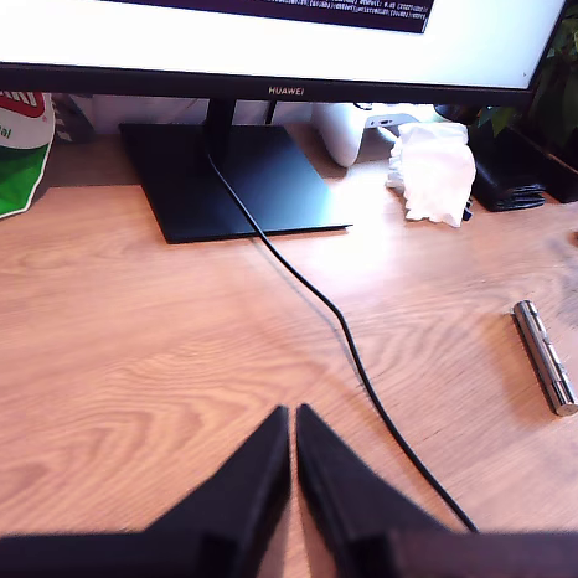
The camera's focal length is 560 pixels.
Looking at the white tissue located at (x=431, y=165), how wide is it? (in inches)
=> Around 3.5 in, I'd say.
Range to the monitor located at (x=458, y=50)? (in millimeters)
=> Estimated at 494 mm.
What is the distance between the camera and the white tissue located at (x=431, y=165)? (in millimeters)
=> Maybe 592 mm.
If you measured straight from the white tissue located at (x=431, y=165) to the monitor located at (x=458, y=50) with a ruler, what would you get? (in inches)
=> roughly 4.9 in
